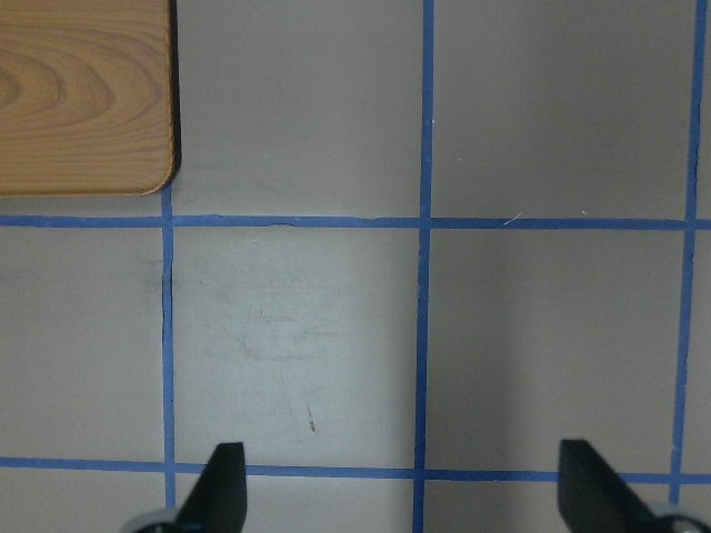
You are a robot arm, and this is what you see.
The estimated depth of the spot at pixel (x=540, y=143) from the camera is 0.467 m.
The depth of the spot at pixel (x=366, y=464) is 0.492 m.
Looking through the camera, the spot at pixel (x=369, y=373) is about 0.486 m away.
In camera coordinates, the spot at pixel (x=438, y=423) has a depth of 0.487 m.
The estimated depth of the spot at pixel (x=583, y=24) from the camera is 0.459 m.
